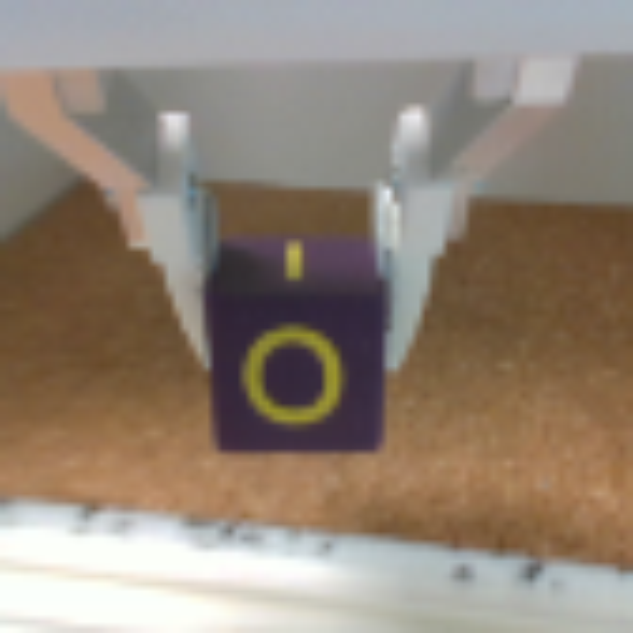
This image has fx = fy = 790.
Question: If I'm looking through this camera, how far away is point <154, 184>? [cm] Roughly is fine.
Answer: About 14 cm

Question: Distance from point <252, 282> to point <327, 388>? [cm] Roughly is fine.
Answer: About 3 cm

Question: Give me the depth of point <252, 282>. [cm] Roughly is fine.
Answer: About 16 cm

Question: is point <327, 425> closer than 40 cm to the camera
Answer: Yep

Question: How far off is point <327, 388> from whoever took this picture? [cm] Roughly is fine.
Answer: About 17 cm

